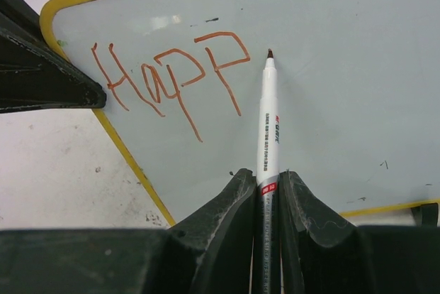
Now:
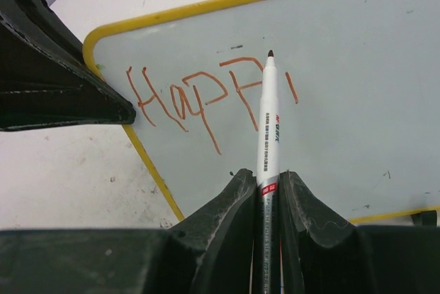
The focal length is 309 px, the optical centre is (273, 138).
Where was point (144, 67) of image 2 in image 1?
[111, 44]
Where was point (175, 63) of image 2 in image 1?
[144, 39]
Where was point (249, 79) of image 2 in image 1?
[228, 57]
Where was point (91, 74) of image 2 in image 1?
[49, 51]
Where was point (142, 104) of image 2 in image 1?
[112, 85]
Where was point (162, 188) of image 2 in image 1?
[141, 178]
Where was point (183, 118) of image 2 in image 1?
[158, 102]
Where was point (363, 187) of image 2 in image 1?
[358, 177]
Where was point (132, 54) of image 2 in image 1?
[95, 28]
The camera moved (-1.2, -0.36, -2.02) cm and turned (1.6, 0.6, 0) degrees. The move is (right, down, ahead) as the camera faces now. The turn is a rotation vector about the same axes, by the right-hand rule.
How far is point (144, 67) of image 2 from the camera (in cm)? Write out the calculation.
In image 1: (111, 44)
Lens distortion: small
Corrected for the turn = (111, 44) rotated by (-1.6, -0.6, 0) degrees = (108, 53)
Parallax in x = 108 - 144 = -36 px
Pixels from centre = 108 - 273 = -165 px
Depth = (focal length * move right - pixels from centre * move ahead) / parallax = (309 * (-1.2) - (-165) * (-2.02)) / (-36) = (-370.8 - 333.3) / (-36) = -704.1 / (-36) = 19.6 cm
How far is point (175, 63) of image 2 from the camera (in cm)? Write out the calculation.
In image 1: (144, 39)
Lens distortion: small
Corrected for the turn = (144, 39) rotated by (-1.6, -0.6, 0) degrees = (141, 48)
Parallax in x = 141 - 175 = -34 px
Pixels from centre = 141 - 273 = -132 px
Depth = (focal length * move right - pixels from centre * move ahead) / parallax = (309 * (-1.2) - (-132) * (-2.02)) / (-34) = (-370.8 - 266.64) / (-34) = -637.44 / (-34) = 18.7 cm
